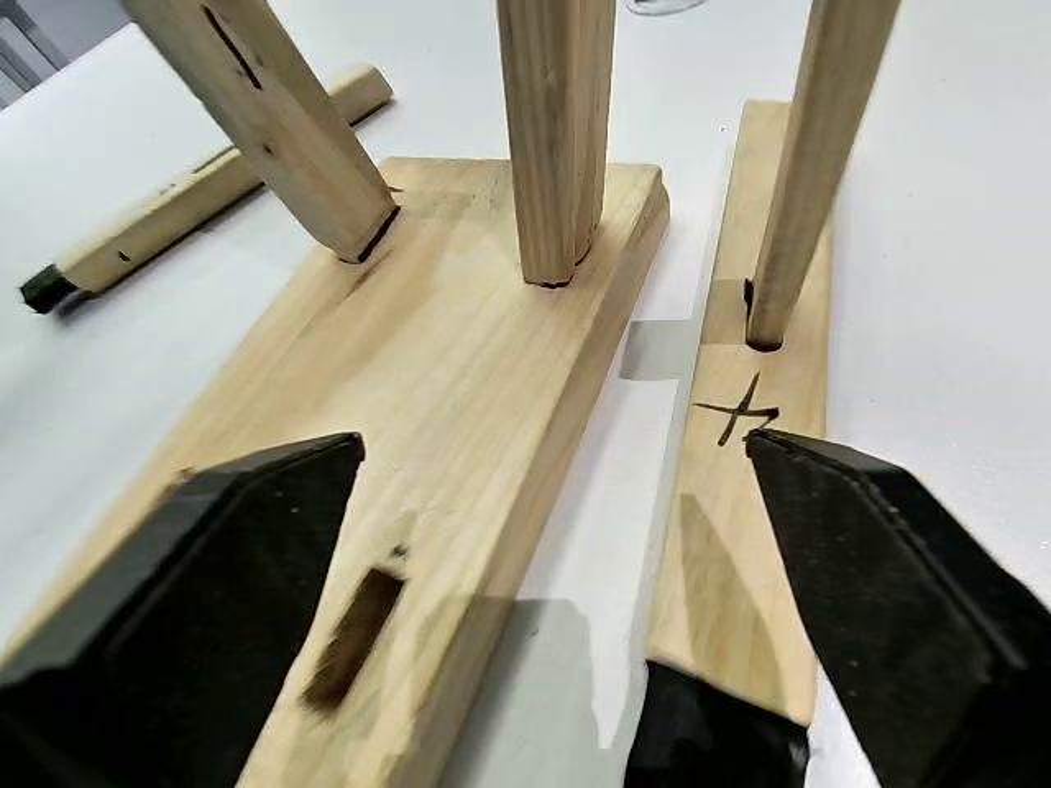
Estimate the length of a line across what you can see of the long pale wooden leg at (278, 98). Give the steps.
Physical size ≈ 3.4 cm
Edge pixels: (231, 137), (310, 73)
Size in the image = √((310 - 231)² + (137 - 73)²) = 102 px
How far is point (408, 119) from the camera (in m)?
0.30
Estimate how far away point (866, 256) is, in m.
0.17
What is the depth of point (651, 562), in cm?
14.0
